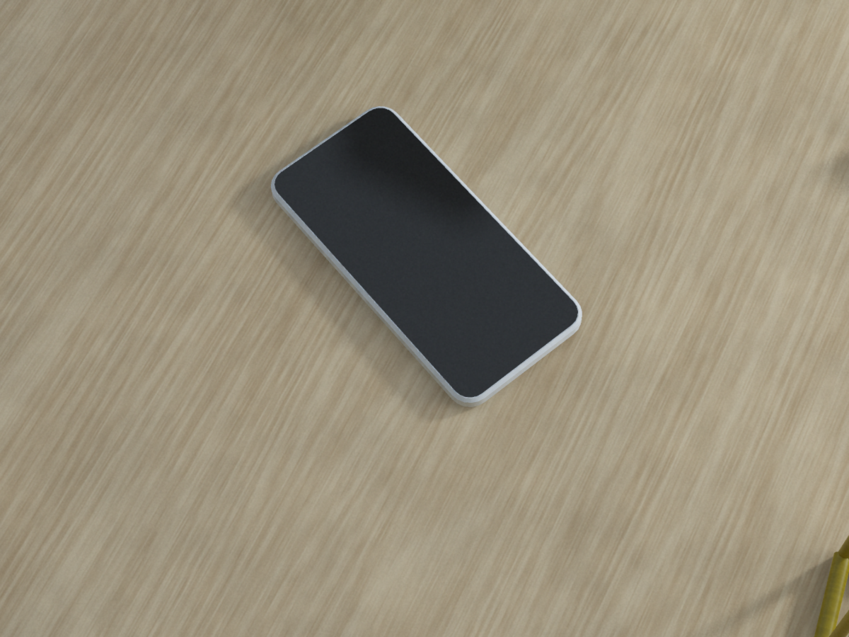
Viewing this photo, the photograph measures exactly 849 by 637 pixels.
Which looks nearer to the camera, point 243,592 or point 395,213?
point 243,592

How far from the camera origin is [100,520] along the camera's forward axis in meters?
0.759

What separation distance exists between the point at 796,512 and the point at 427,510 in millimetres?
165

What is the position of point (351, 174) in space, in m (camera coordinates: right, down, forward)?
(-0.035, -0.070, 0.824)

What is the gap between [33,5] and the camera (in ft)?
2.895

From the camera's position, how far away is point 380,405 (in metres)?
0.780

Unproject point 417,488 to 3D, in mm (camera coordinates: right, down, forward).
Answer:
(-3, 76, 762)

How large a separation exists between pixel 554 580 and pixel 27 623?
231 millimetres

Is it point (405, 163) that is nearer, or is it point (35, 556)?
point (35, 556)

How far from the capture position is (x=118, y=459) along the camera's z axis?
77.1 centimetres

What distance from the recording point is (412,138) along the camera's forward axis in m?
0.833

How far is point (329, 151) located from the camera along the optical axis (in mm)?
831

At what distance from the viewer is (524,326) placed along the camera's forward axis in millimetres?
787

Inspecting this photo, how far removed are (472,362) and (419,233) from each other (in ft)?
0.237

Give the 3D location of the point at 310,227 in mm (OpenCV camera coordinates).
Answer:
(-55, -44, 812)

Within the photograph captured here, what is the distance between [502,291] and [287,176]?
0.122 meters

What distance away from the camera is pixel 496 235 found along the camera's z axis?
808mm

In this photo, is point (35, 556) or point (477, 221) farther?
point (477, 221)

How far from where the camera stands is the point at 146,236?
32.34 inches

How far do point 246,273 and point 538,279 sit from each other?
0.140 meters

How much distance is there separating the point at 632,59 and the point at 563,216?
9.8 centimetres
